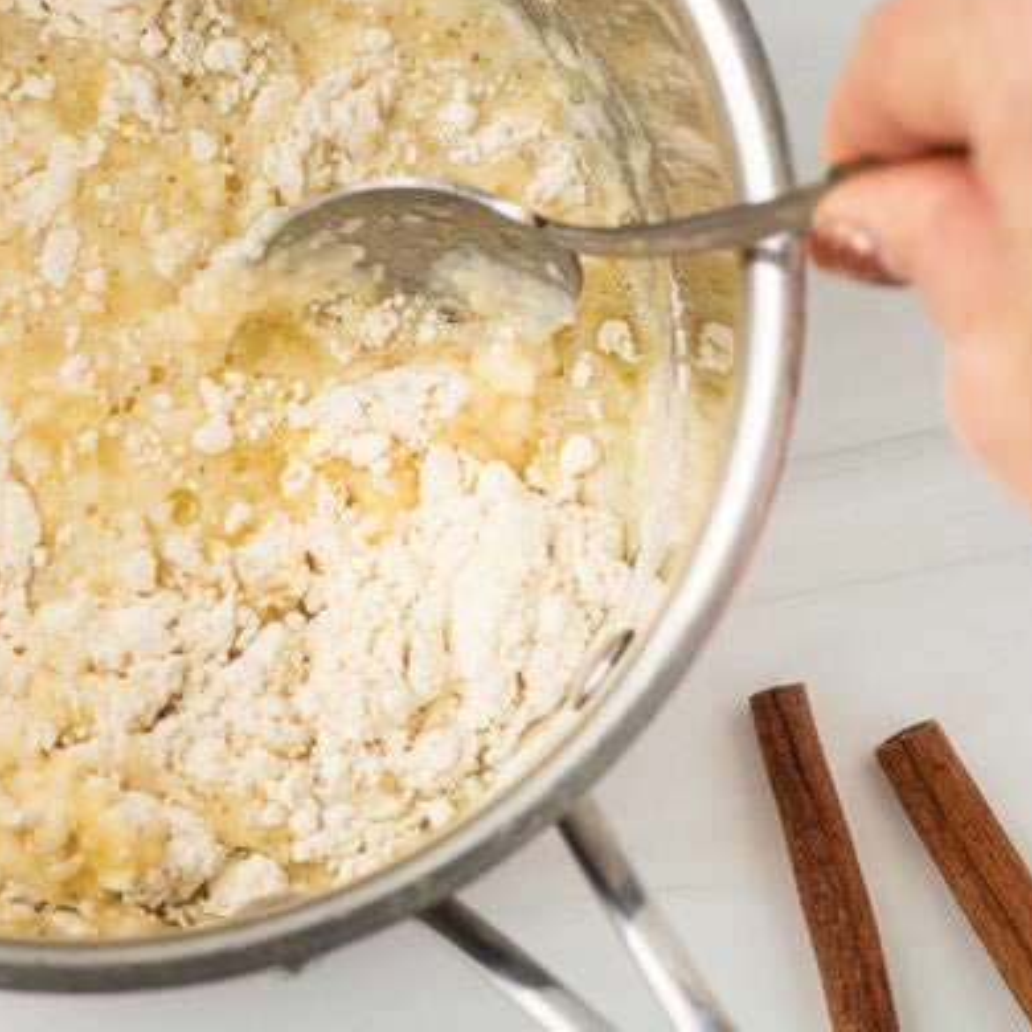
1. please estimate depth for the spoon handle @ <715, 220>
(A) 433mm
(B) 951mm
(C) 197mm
A
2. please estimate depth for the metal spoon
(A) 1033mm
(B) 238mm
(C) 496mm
C
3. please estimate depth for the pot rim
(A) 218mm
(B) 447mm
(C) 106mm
B
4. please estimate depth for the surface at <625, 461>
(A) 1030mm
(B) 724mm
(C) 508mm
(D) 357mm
C
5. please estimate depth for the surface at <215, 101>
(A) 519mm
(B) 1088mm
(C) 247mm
A
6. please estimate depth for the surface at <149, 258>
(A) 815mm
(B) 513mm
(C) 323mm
B
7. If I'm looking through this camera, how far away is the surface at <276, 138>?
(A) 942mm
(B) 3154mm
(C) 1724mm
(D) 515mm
D
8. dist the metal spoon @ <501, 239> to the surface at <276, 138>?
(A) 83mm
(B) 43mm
B
